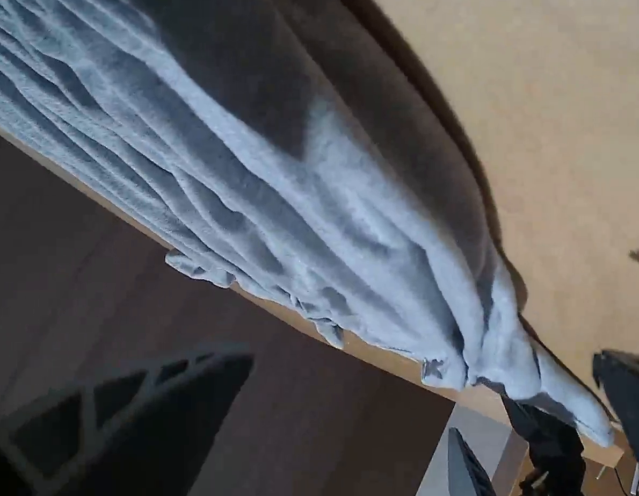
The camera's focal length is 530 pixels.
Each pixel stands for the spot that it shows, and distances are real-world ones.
Can you measure pixel <277, 220> to pixel <161, 153>? Roughly is fine.
Answer:
About 51mm
Tell me the distance between the camera and pixel <47, 246>. Roughly is fine.
Answer:
About 1174mm
Tell me how far it is between pixel <47, 246> and pixel <103, 138>. Roughly is fine.
Answer:
About 1074mm
Determine whether pixel <277, 220> is positioned farther from the camera than pixel <612, 426>. (yes/no)
Answer:
No
As seen in the photo, which lies farther from the camera: pixel <103, 138> or pixel <157, 483>?
Answer:
Pixel <103, 138>
